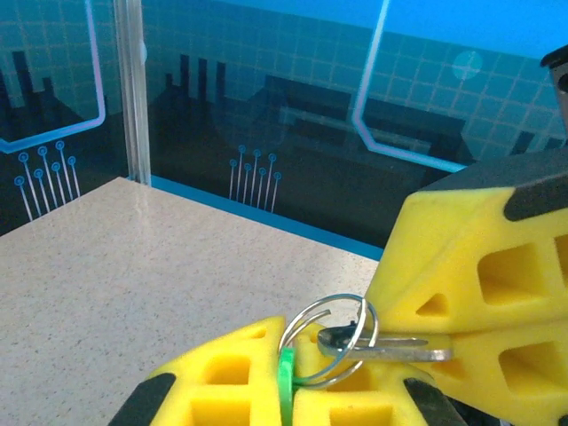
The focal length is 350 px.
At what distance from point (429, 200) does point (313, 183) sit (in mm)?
672

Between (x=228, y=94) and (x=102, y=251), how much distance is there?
1.292 ft

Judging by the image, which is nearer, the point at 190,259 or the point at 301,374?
the point at 301,374

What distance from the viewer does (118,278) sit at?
0.563 meters

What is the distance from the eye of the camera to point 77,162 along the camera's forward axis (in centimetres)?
71.7

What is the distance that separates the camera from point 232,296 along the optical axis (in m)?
0.565

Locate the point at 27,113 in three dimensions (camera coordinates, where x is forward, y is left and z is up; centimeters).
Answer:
(59.0, 44.4, 17.2)

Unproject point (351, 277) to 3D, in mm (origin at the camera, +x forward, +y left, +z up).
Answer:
(646, -127, -121)

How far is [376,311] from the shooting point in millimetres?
74

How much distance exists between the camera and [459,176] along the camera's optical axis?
0.288 ft

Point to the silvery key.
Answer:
[399, 353]

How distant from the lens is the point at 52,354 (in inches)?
17.15

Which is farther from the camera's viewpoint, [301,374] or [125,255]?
[125,255]

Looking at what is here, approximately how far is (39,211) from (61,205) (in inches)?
1.84

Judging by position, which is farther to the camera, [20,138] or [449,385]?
[20,138]

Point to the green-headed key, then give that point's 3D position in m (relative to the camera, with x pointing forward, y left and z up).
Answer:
[286, 382], at (0.062, 0.000, -0.031)

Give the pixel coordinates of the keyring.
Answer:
[330,300]

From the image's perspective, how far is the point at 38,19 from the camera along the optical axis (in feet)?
1.851

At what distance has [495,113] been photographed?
0.573m

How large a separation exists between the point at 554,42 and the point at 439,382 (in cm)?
64.0
